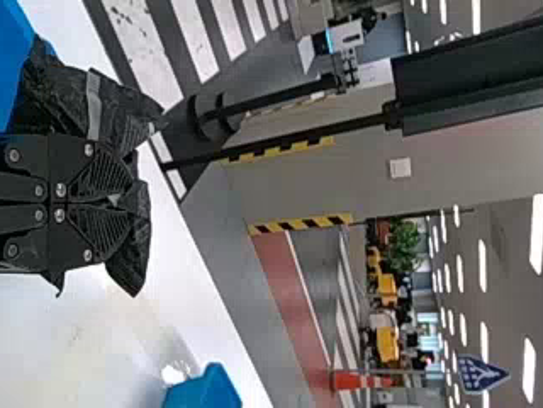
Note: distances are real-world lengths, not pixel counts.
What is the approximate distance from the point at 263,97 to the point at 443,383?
9366 mm

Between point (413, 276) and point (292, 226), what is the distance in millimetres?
8889

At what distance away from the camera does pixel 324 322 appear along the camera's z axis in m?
5.09

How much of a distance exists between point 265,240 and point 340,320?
3.53 m

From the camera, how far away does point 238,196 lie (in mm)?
2732

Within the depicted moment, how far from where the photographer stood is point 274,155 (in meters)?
2.51

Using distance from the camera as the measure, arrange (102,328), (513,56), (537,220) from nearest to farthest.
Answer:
(102,328)
(513,56)
(537,220)

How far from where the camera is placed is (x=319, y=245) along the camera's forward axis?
17.838ft

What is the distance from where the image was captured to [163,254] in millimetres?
545

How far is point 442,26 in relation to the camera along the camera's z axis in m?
7.13

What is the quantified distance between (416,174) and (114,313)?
2.28m

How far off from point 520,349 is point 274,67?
539.5 centimetres

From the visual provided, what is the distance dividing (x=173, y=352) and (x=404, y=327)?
36.011 feet

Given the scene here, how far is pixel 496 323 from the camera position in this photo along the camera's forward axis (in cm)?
668.7

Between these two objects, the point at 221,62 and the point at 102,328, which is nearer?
the point at 102,328

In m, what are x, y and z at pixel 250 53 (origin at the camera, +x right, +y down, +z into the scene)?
(-0.215, -1.496, 3.634)

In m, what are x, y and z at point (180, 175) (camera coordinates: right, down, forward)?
(-0.520, -0.160, 2.070)

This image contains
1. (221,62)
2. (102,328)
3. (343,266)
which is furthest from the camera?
(343,266)

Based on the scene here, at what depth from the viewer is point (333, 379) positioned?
5024 mm

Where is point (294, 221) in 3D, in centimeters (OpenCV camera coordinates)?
(16.6, 13.3, 275.4)

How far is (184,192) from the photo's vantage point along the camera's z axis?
6.822 feet

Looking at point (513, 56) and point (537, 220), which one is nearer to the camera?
point (513, 56)

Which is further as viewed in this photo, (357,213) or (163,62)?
(357,213)
